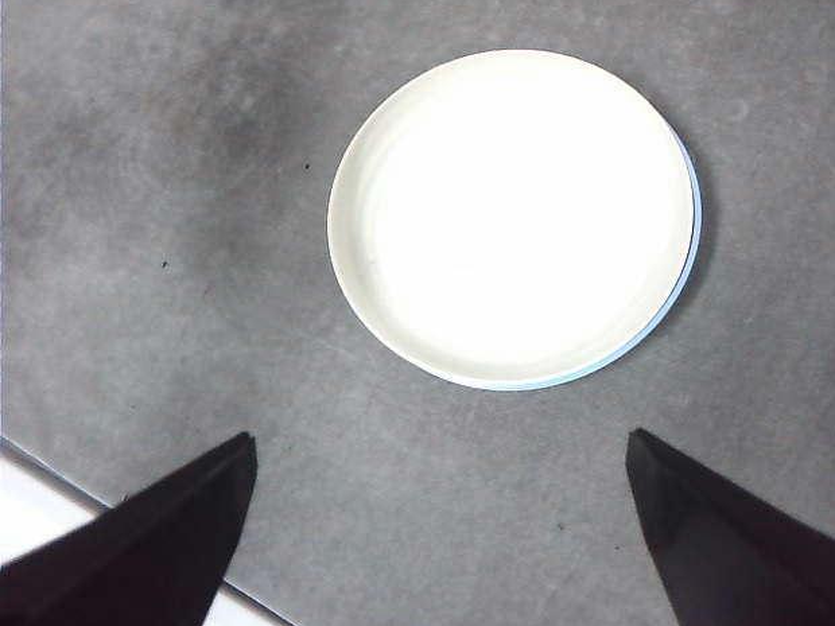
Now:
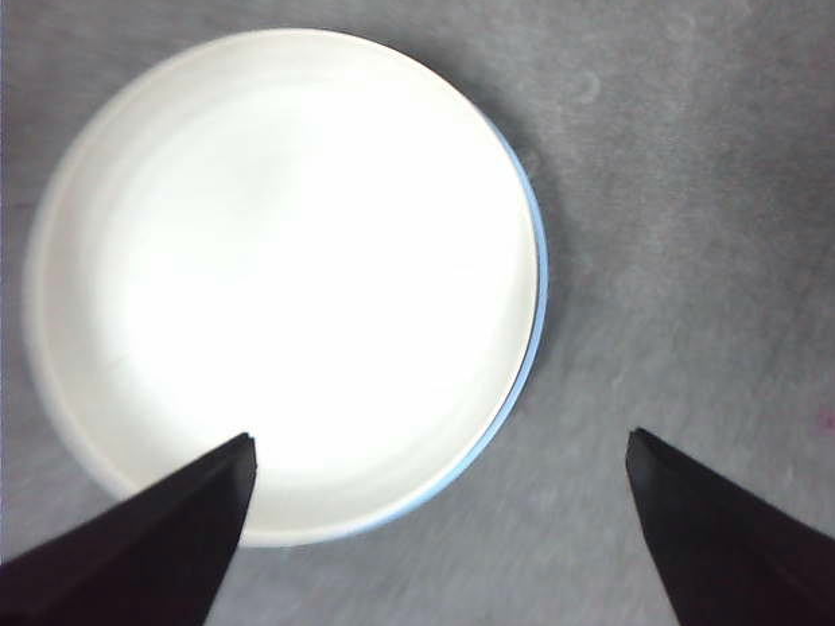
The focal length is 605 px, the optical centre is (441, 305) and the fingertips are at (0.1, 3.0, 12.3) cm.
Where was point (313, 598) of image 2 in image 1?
[487, 452]
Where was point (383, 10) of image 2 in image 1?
[583, 49]
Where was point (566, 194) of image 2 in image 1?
[715, 183]
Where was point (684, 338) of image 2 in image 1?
[805, 294]
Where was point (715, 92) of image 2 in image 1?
out of view
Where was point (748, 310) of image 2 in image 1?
out of view
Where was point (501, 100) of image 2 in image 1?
[669, 115]
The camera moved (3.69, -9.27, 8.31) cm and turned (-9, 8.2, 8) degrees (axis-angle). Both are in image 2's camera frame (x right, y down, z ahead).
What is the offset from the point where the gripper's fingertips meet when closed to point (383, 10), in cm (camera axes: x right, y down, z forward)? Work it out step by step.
Same point in image 1: (583, 49)
Lens distortion: small
Corrected for the turn = (583, 49) rotated by (9, -8.2, -8) degrees = (456, -78)
Disparity in y = -78 − 10 = -88 px
Pixels from centre = -78 − 305 = -383 px
Depth = (focal length × move down − pixels from centre × move ahead) / disparity = (605 × (-9.27) − (-383) × 8.31) / (-88) = (-5608.35 − (-3182.73)) / (-88) = -2425.62 / (-88) = 27.6 cm
Right of the camera = (x − centre x) × depth / focal length = (383 − 441) × 27.6 / 605 = -2.6 cm
Down from the camera = (y − centre y) × depth / focal length = (10 − 305) × 27.6 / 605 = -13.5 cm
Offset = (right, down, depth) − fingertips = (-2.6, -13.5, 27.6) − (0.1, 3.0, 12.3) = (-2.7, -16.5, 15.3) cm
Is that point where the fingertips would close? no
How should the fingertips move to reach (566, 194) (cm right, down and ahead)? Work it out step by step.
Same point in image 1: (715, 183)
Lens distortion: small
Corrected for the turn = (715, 183) rotated by (9, -8.2, -8) degrees = (601, 58)
Disparity in y = 58 − 194 = -136 px
Pixels from centre = 58 − 305 = -247 px
Depth = (focal length × move down − pixels from centre × move ahead) / disparity = (605 × (-9.27) − (-247) × 8.31) / (-136) = (-5608.35 − (-2052.57)) / (-136) = -3555.78 / (-136) = 26.1 cm
Right of the camera = (x − centre x) × depth / focal length = (566 − 441) × 26.1 / 605 = 5.4 cm
Down from the camera = (y − centre y) × depth / focal length = (194 − 305) × 26.1 / 605 = -4.8 cm
Offset = (right, down, depth) − fingertips = (5.4, -4.8, 26.1) − (0.1, 3.0, 12.3) = (5.3, -7.8, 13.8) cm
Is that point where the fingertips would close? no
